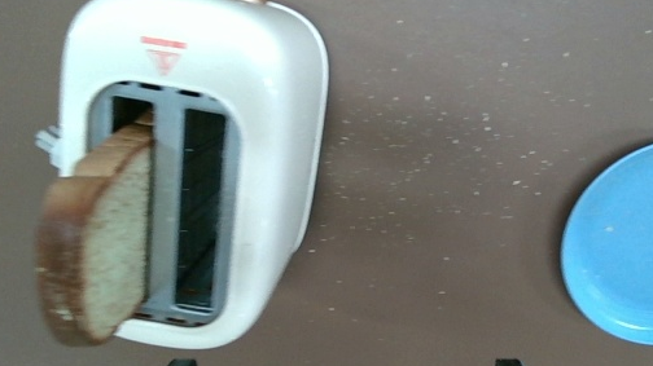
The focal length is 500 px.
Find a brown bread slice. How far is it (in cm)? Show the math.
Position in the image: (97, 252)
Edge pixels: (86, 345), (97, 146)
Size in pixels = sqrt((97 - 86)^2 + (345 - 146)^2) = 199 px
True size: about 10.2 cm
Distance from the camera = focal length * true size / size in pixels = 500 * 10.2 / 199 = 25.6 cm
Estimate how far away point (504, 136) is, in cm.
44.0
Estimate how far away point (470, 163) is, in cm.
44.8
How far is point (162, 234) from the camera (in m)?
0.30
